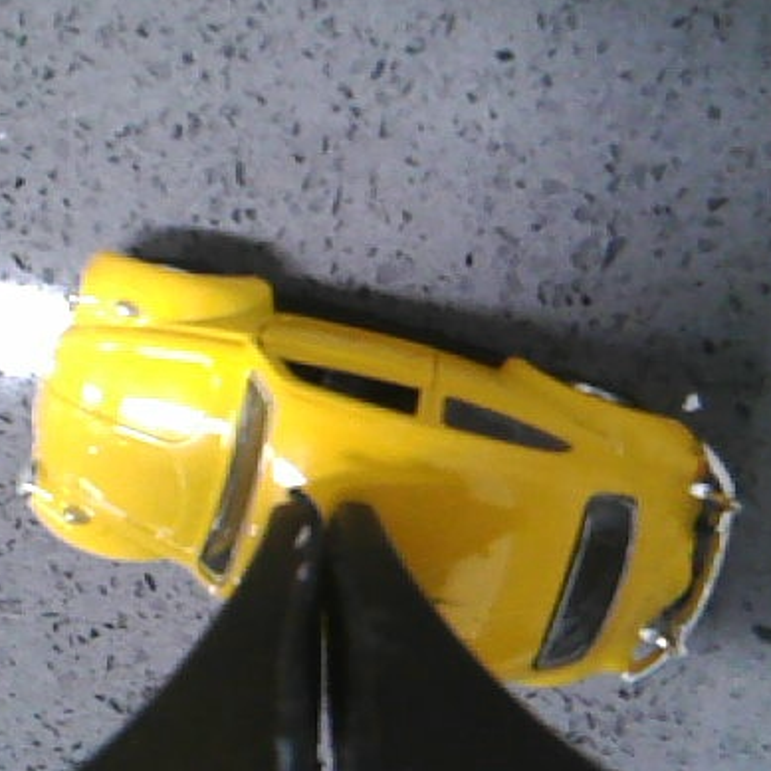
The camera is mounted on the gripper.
(1) How much approach distance remains between the fingertips and the chrome bumpers seen at (714, 571) (inches)?
Solution: 1.0
(2) Which direction, left or right, aligns the end effector with the chrome bumpers seen at (714, 571)?
Solution: right
